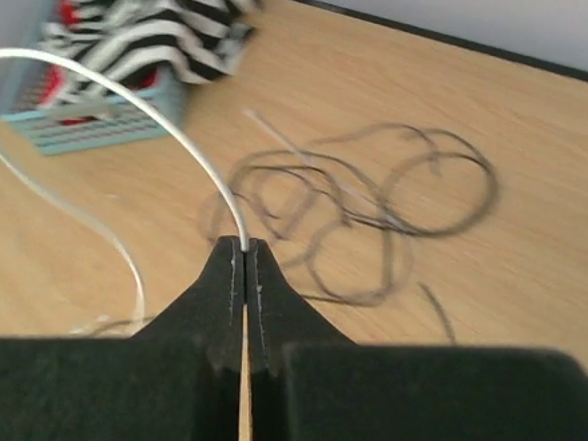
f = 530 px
I need the actual distance from the spot at (169, 193) to the spot at (320, 377), not the on-screen one. Give it in centimeters. Round it.
Answer:
Roughly 57 centimeters in a straight line.
Can you see whether the spot at (585, 197) or the spot at (320, 377) is farther from the camera?
Answer:
That would be the spot at (585, 197).
If I'm looking through this camera, how far away is the spot at (169, 193) (centimeters)? Round it.
Answer:
Its depth is about 58 centimeters.
Work out how far the spot at (344, 181) is from the camera's viewpoint. Give it in centimeters. Round it.
Answer:
It's about 55 centimeters away.
Which one is more distant from the lens: the spot at (575, 346) or the spot at (251, 127)?
Answer:
Probably the spot at (251, 127).
Distance of the spot at (476, 185) from the lens (centimeters)? Round it.
Answer:
I'd estimate 51 centimeters.
